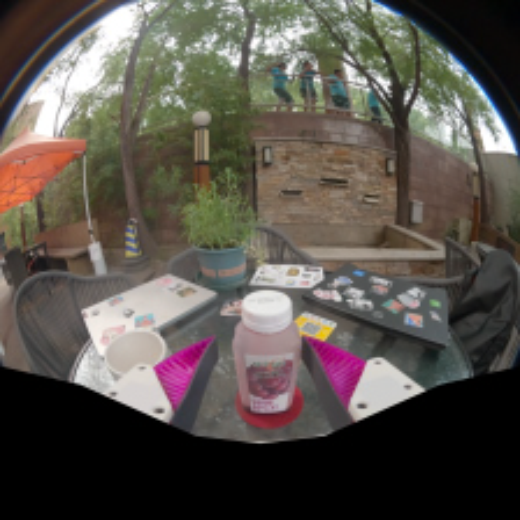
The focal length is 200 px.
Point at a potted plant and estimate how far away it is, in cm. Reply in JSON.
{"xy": [219, 224], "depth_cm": 49.8}
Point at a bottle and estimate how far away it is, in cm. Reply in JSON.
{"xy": [265, 342], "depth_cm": 14.1}
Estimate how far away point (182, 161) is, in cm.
268.6
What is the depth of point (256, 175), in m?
3.109
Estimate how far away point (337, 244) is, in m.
3.386
